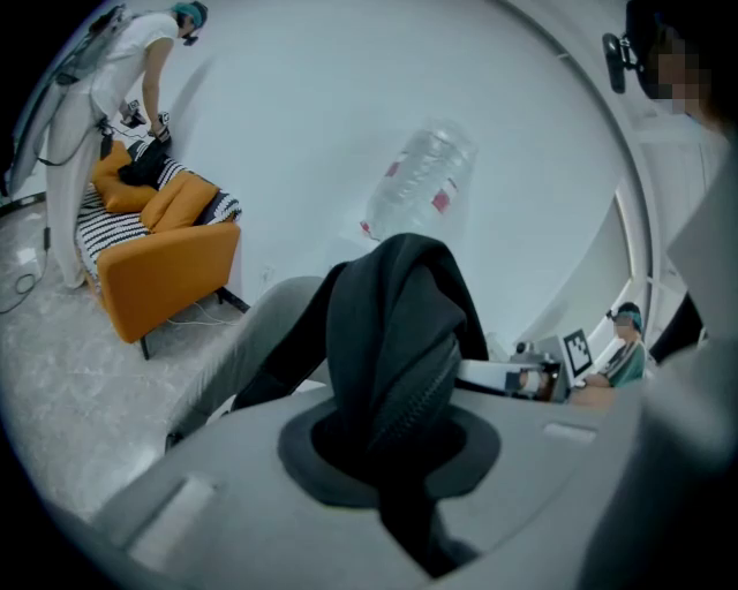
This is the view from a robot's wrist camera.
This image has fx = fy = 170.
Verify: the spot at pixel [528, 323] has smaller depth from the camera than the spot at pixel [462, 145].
No.

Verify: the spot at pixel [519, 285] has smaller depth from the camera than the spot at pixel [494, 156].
No.

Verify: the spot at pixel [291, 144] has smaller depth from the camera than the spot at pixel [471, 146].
No.

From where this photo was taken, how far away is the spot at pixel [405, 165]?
Roughly 48.7 centimetres.

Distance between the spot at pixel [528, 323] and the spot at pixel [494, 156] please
Roughly 111.7 centimetres.

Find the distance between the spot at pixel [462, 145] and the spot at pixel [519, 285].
~84.0 centimetres

